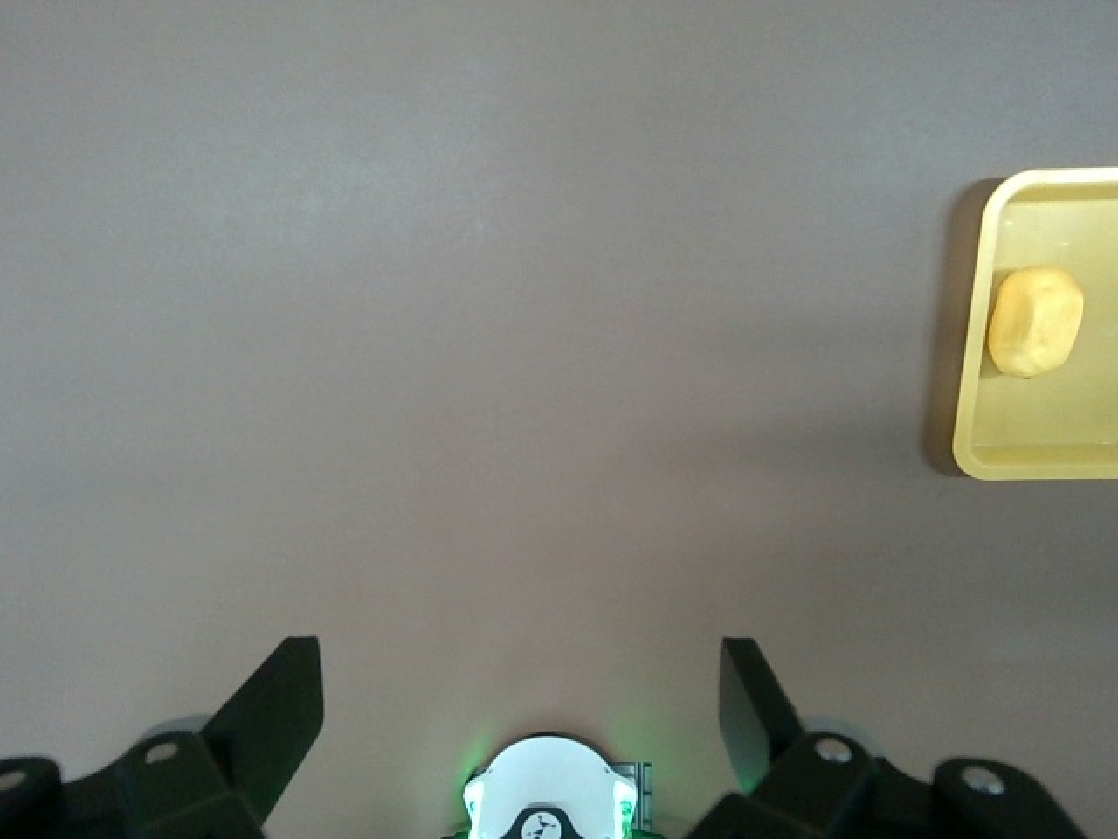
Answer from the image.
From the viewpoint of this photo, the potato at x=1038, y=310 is 54 cm away.
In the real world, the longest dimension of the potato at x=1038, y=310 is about 9 cm.
